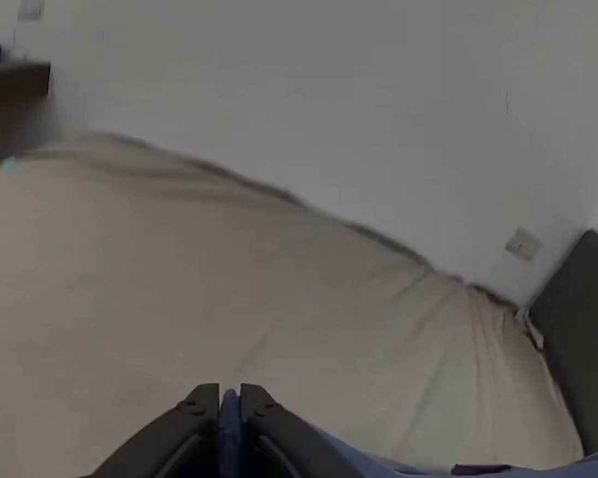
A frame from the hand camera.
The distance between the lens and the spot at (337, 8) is 766 mm.
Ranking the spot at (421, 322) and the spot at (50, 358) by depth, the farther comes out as the spot at (421, 322).
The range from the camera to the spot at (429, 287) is 960 mm.
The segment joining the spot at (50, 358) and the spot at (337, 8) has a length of 1070 mm.
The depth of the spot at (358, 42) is 813 mm.
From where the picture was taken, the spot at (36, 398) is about 248 mm away.
